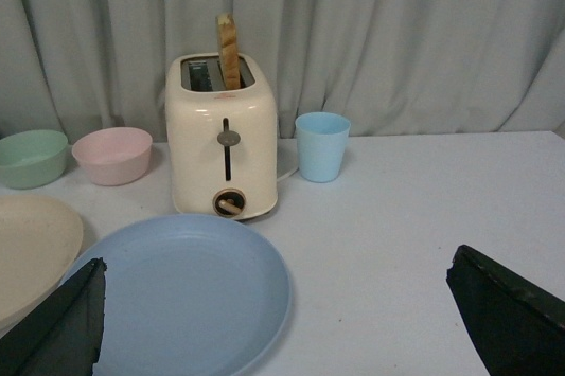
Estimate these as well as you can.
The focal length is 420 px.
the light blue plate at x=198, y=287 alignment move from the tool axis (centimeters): left by 4 and down by 26
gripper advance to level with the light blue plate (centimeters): 24
